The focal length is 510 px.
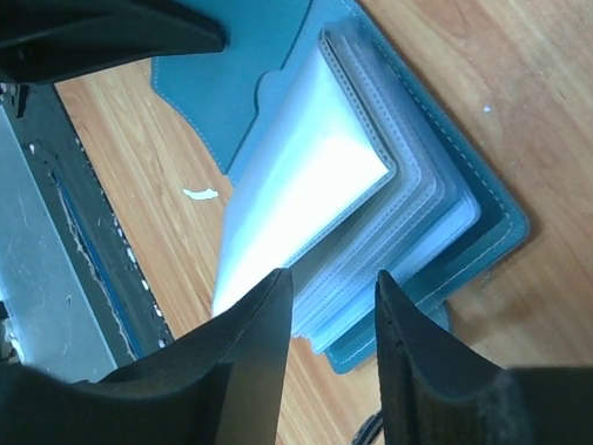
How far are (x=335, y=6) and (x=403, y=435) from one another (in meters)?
0.131

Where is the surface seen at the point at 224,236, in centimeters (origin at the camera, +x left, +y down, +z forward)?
(2.7, 0.5, 19.9)

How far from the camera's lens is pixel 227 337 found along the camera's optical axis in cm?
9.4

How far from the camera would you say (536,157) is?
120 mm

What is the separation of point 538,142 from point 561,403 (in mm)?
103

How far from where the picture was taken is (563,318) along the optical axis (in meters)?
0.125

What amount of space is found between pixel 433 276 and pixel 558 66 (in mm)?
66

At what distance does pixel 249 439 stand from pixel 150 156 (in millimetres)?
223

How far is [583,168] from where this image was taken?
0.112 meters

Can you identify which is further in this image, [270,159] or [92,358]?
[92,358]

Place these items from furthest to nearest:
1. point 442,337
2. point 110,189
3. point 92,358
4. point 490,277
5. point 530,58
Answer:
point 92,358, point 110,189, point 490,277, point 530,58, point 442,337

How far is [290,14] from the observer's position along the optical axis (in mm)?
171

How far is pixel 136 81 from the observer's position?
0.926 ft

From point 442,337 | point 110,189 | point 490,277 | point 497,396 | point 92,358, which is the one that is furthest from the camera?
point 92,358

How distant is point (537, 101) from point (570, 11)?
0.021 metres

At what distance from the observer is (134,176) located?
315 millimetres

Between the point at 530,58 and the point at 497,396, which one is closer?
the point at 497,396

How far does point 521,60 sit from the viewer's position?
11.7 centimetres

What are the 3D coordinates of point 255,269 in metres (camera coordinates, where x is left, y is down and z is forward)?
(0.013, 0.016, 0.172)

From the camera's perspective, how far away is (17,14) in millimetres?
175

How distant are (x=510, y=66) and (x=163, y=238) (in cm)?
23.1

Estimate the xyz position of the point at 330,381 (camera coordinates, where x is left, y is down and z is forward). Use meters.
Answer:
(-0.015, 0.066, 0.210)

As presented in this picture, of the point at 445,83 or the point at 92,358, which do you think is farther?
the point at 92,358
